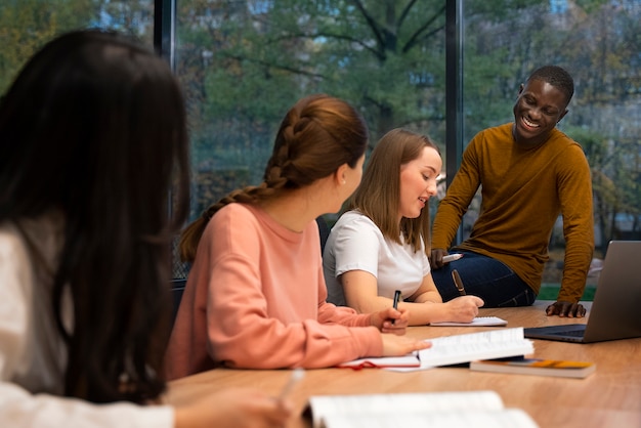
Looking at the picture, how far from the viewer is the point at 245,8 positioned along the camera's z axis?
5.38 m

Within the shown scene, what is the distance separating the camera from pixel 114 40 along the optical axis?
3.79 ft

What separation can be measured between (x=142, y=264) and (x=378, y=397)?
1.23 ft

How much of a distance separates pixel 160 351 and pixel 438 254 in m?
2.43

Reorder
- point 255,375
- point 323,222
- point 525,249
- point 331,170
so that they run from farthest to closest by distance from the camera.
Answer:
point 525,249 → point 323,222 → point 331,170 → point 255,375

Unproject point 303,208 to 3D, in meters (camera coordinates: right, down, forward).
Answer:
(-0.04, -0.01, 1.99)

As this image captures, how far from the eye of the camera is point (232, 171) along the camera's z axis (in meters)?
5.37

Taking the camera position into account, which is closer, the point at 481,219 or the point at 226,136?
the point at 481,219

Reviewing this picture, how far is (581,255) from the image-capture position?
11.2 ft

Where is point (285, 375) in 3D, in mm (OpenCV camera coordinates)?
(-64, 293, 1617)

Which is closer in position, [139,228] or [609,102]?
[139,228]

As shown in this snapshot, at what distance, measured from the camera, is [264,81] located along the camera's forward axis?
538 centimetres

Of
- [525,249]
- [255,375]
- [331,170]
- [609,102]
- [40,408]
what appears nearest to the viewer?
[40,408]

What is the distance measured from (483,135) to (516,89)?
1015 millimetres

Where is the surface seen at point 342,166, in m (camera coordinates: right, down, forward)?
(0.05, -0.10, 1.95)

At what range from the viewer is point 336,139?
75.4 inches

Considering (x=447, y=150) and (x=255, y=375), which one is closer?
(x=255, y=375)

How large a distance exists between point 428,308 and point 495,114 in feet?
8.40

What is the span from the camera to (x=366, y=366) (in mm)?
1736

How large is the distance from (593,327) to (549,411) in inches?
34.0

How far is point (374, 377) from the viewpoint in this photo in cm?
163

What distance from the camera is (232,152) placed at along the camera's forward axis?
5379mm

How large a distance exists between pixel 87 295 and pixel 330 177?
93cm
